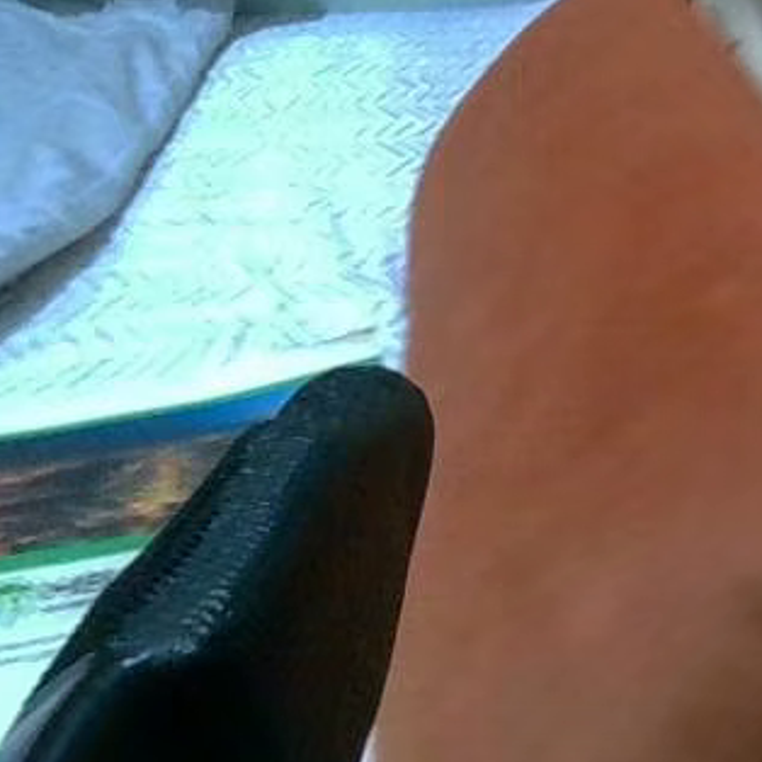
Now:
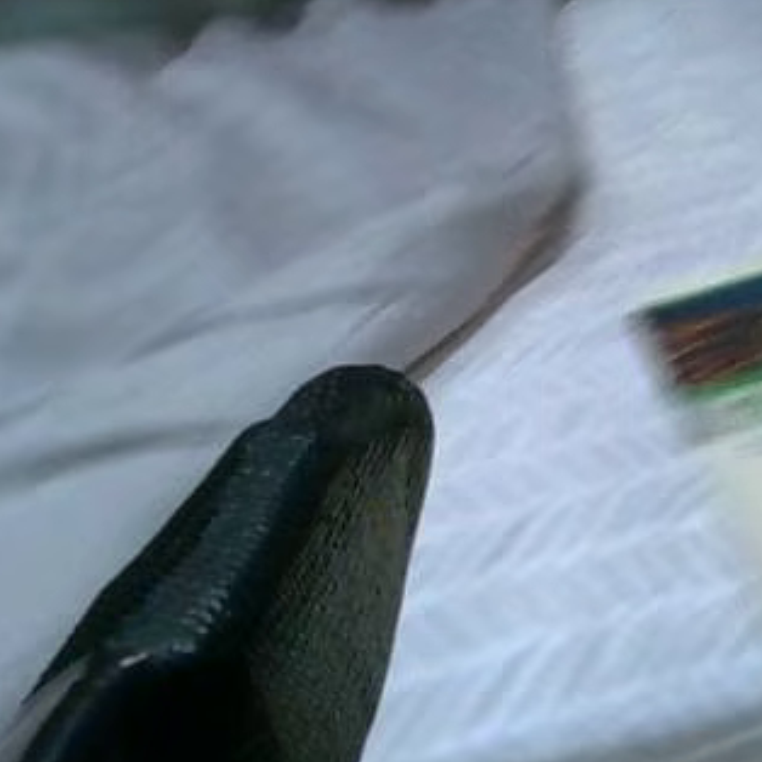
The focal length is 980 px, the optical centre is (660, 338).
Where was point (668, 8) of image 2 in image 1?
[340, 57]
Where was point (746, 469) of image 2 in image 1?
out of view
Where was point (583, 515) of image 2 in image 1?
out of view
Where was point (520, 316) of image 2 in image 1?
out of view
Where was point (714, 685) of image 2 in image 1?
out of view
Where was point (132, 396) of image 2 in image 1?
out of view
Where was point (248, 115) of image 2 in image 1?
out of view
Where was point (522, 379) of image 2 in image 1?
out of view
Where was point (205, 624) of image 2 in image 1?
on the gripper
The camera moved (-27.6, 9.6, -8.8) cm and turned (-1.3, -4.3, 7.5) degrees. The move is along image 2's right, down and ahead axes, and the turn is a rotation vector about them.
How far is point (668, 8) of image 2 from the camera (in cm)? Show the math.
In image 1: (340, 57)
Lens distortion: small
Without the rotation = (340, 57) rotated by (1.3, 4.3, -7.5) degrees = (383, 78)
Disparity in x = 383 - 668 = -285 px
Pixels from centre = 383 - 660 = -277 px
Depth = (focal length · move right - pixels from centre · move ahead) / disparity = (980 · (-27.6) - (-277) · (-8.8)) / (-285) = (-27048 - 2437.6) / (-285) = -29485.6 / (-285) = 103.5 cm
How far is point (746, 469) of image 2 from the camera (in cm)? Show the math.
In image 1: out of view, so can't triangulate
Estimated depth ≈ 48.1 cm
